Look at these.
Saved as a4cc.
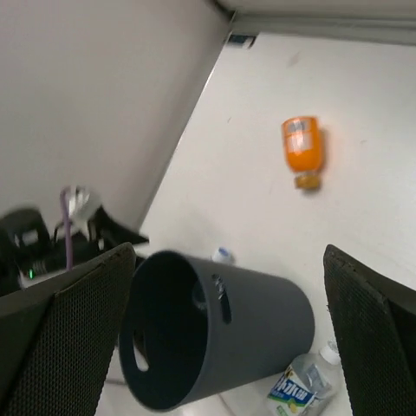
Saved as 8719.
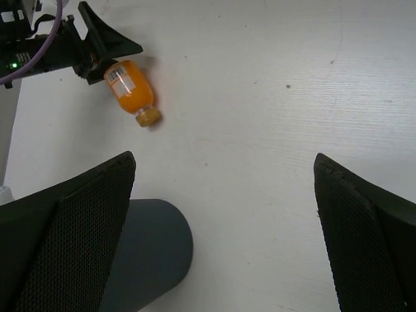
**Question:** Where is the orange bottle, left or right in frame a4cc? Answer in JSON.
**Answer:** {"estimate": "right"}

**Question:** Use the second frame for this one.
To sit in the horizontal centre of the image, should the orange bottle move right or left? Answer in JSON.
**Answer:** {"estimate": "right"}

